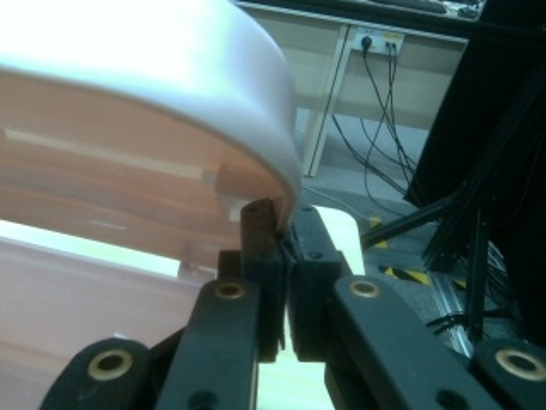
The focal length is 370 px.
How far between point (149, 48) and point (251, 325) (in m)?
0.053

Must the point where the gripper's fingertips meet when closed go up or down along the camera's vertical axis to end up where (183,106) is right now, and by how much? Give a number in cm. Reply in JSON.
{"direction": "up", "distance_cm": 2.6}

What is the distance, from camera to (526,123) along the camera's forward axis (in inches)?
40.33

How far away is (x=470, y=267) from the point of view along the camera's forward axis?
1.181 metres

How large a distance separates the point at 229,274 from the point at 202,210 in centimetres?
9.6

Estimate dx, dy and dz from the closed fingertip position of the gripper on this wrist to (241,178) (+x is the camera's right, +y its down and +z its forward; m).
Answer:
(-0.013, -0.020, 0.047)

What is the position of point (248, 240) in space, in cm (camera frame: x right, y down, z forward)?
(-0.6, 0.8, 8.9)

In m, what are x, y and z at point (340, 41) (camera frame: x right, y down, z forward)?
(0.250, -0.612, 1.413)

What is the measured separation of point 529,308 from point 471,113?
592 millimetres

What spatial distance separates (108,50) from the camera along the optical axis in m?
0.064

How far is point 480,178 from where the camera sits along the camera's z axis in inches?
44.59

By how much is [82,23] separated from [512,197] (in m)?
1.376

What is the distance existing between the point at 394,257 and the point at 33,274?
4.253 feet

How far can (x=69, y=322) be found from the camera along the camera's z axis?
225 mm

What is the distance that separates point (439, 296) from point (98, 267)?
1255mm

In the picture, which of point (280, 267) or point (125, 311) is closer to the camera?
point (280, 267)

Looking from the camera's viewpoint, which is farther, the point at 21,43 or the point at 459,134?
the point at 459,134

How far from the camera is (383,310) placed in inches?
2.63

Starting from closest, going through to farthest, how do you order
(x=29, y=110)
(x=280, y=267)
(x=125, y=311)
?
(x=280, y=267)
(x=29, y=110)
(x=125, y=311)

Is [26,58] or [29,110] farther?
[29,110]

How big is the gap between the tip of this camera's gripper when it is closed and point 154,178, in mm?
86

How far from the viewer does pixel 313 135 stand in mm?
1636

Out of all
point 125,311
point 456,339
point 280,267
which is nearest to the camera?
point 280,267

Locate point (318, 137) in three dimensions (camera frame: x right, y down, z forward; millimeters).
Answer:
(192, -293, 1631)

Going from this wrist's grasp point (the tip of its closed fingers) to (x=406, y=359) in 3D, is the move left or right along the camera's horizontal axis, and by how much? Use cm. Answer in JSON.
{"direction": "right", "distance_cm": 2.0}

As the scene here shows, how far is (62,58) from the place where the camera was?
0.061 m

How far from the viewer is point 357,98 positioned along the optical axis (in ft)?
4.938
